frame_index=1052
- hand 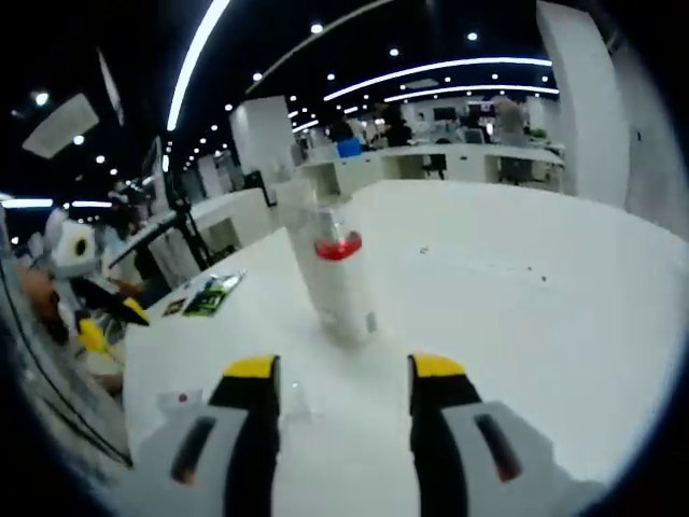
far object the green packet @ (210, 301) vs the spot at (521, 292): green packet @ (210, 301)
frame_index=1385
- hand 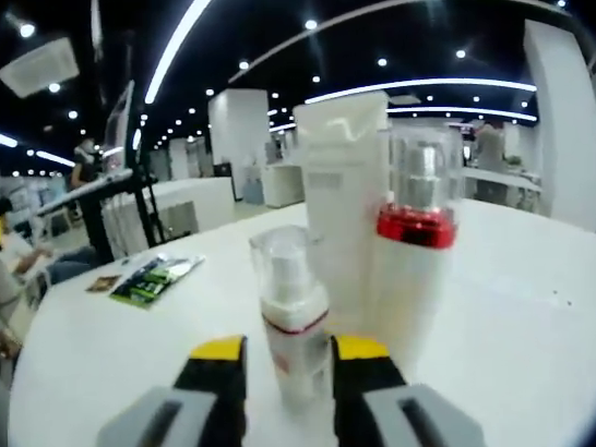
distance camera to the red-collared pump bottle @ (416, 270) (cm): 8.4
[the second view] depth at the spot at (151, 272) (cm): 32.3
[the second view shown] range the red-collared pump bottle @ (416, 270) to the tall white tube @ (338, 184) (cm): 5.8
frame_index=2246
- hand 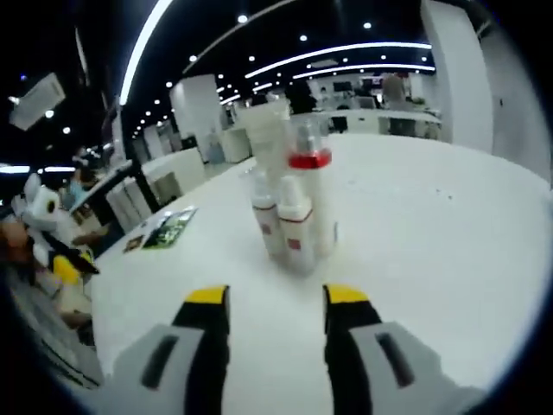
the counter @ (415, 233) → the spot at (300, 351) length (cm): 21.5
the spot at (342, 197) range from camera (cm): 33.0
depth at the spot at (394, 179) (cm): 34.5
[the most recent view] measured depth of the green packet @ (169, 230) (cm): 36.0
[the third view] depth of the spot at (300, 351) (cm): 12.3
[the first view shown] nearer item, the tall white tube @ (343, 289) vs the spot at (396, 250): tall white tube @ (343, 289)
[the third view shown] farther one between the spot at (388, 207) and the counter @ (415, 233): spot at (388, 207)
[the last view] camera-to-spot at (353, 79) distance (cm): 416.1
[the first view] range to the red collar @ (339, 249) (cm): 19.1
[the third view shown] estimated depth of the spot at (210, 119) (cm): 406.9
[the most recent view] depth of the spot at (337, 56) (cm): 391.2
